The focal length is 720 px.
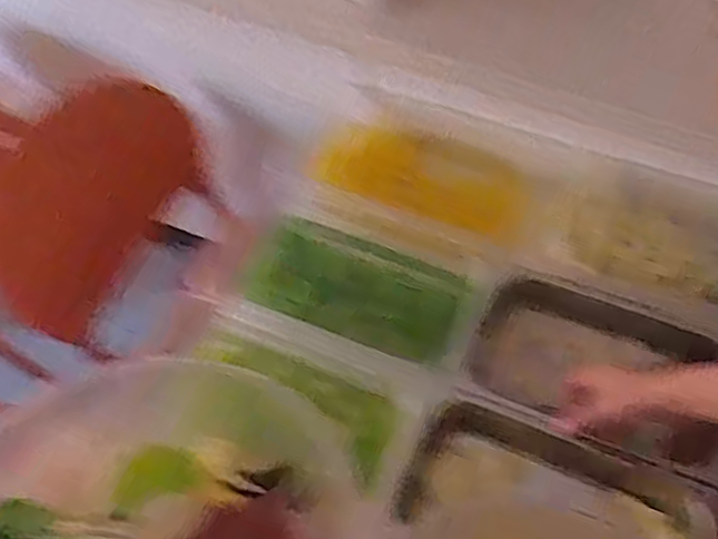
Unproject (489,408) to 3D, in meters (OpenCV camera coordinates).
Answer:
(0.146, 0.154, 0.782)

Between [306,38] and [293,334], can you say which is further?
[306,38]

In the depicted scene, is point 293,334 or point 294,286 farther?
point 294,286

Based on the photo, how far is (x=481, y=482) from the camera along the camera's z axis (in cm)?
79.7

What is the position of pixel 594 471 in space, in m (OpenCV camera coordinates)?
(0.258, 0.221, 0.753)

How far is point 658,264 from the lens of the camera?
0.858m

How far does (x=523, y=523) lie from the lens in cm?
77.4

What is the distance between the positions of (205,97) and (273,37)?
0.260m

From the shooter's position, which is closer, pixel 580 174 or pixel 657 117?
pixel 657 117

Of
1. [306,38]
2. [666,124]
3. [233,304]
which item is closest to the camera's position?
[666,124]

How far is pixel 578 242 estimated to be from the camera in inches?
34.12

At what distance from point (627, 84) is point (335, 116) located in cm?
46.6

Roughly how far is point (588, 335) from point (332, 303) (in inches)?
12.46

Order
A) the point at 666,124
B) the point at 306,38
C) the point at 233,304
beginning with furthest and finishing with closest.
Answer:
the point at 306,38 > the point at 233,304 > the point at 666,124

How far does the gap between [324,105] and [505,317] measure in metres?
0.450

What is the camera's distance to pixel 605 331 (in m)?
0.832

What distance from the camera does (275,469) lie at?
0.605 meters

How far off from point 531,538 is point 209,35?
811 millimetres

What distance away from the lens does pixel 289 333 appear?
823mm

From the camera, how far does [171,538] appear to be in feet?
1.800

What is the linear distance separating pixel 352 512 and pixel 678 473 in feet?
1.174

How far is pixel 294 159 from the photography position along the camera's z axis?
1250 mm

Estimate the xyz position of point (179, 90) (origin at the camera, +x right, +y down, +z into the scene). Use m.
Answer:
(-0.280, -0.287, 1.215)
